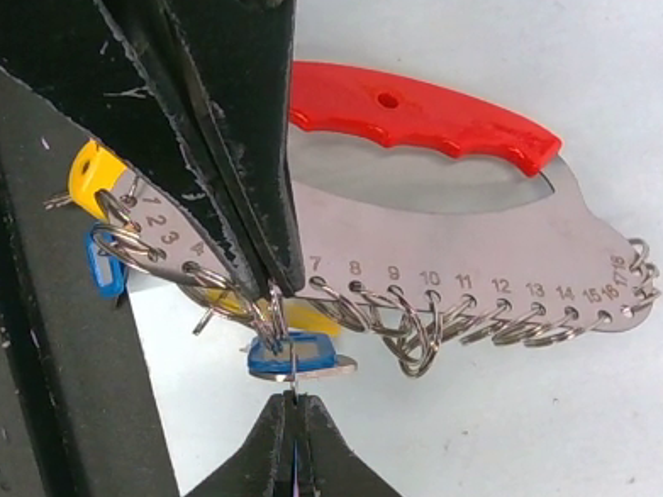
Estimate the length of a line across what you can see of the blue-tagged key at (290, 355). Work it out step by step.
Physical size ≈ 2.3 cm
Opposite edges: (249, 360), (334, 351)
Apparent size = √((334 − 249)² + (360 − 351)²) = 85 px
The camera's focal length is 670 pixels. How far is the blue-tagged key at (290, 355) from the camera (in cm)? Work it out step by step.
Distance = focal length × physical size / apparent size = 670 × 2.3 / 85 = 18.1 cm
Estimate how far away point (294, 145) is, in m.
0.217
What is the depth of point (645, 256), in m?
0.210
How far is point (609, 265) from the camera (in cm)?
20.2
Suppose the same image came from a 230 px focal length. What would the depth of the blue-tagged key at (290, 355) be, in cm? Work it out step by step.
Distance = focal length × physical size / apparent size = 230 × 2.3 / 85 = 6.2 cm
